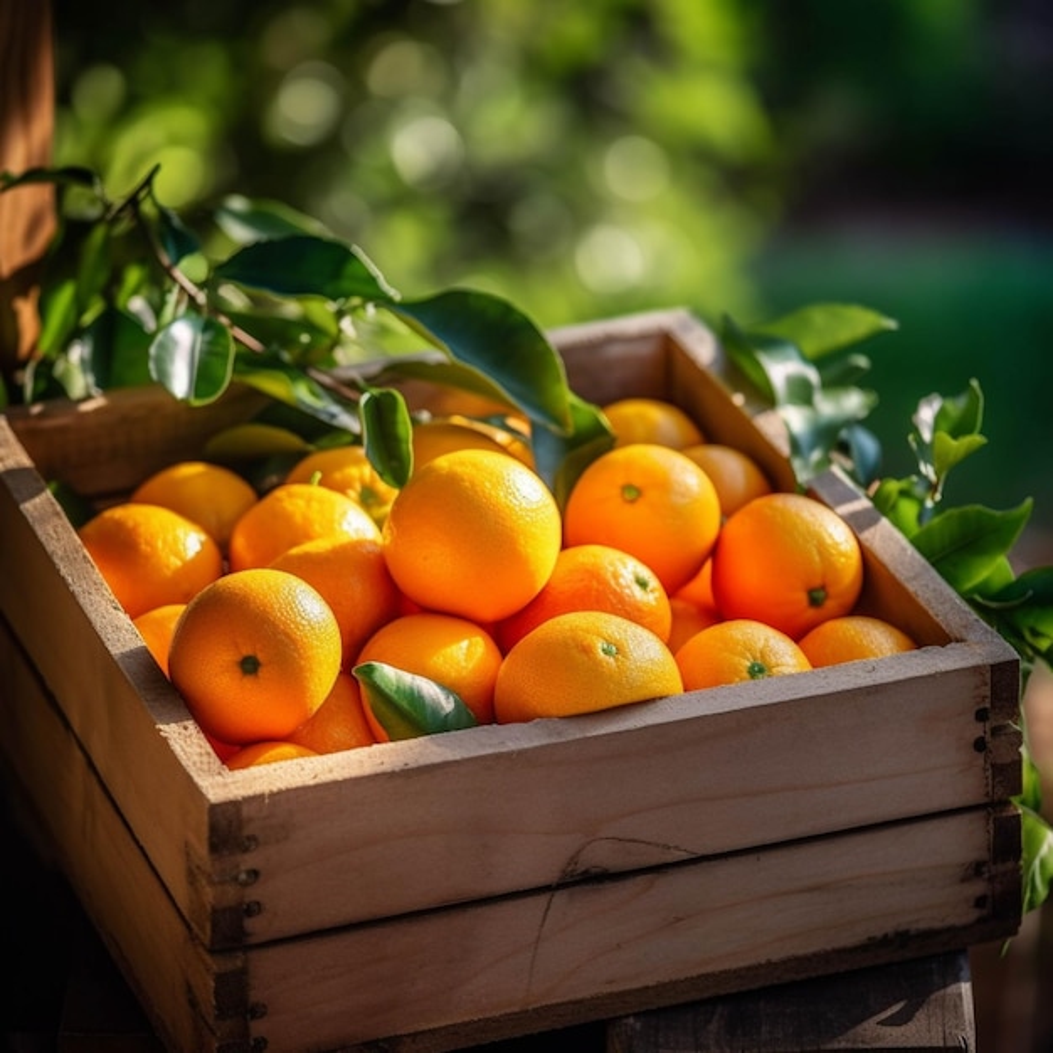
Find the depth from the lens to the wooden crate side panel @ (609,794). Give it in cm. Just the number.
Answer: 108.8
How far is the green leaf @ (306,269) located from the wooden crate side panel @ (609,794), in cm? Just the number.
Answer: 36.5
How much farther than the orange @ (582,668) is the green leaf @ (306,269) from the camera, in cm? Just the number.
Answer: 24.2
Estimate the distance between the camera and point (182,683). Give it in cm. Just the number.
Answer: 110.3
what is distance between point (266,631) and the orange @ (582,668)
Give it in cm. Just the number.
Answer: 12.7
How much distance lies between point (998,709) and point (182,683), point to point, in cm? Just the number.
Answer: 33.5
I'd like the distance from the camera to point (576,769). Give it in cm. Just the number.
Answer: 107.9
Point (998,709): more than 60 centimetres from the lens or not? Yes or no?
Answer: yes
